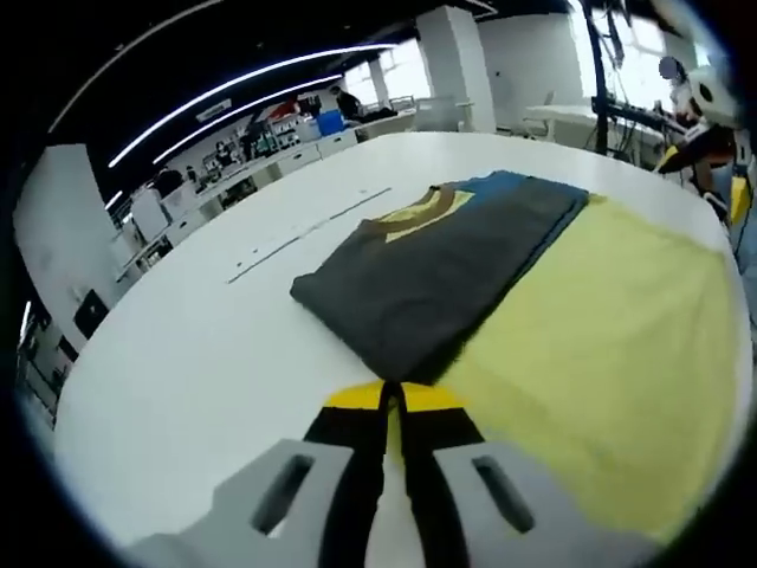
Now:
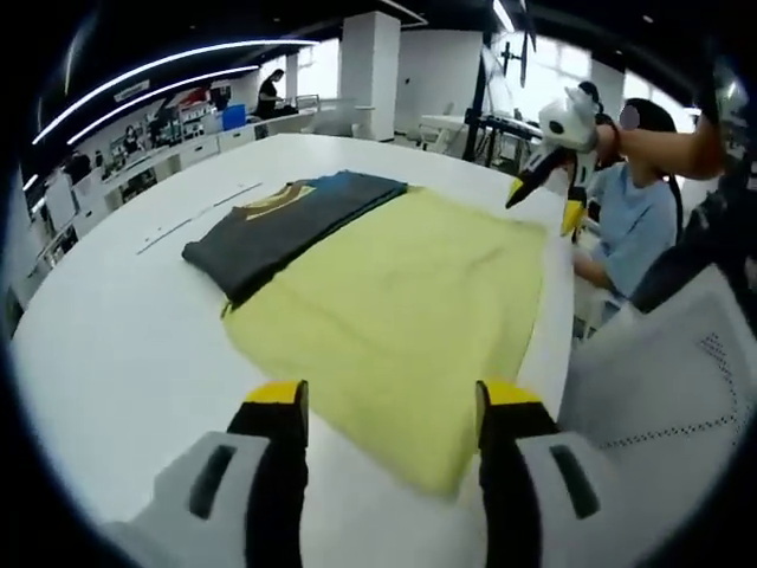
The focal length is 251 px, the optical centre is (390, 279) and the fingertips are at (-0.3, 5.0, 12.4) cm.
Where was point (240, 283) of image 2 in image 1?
[416, 363]
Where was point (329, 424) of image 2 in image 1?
out of view
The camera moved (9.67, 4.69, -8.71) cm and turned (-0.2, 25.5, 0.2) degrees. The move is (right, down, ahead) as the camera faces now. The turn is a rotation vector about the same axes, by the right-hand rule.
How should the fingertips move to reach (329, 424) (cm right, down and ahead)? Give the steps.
In image 1: out of view, so can't triangulate
Depth ≈ 13.5 cm
Right of the camera ≈ -3.8 cm
Down from the camera ≈ 9.1 cm
Offset = (right, down, depth) − fingertips = (-3.8, 9.1, 13.5) − (-0.3, 5.0, 12.4) = (-3.5, 4.1, 1.1) cm
Between the fingers? no
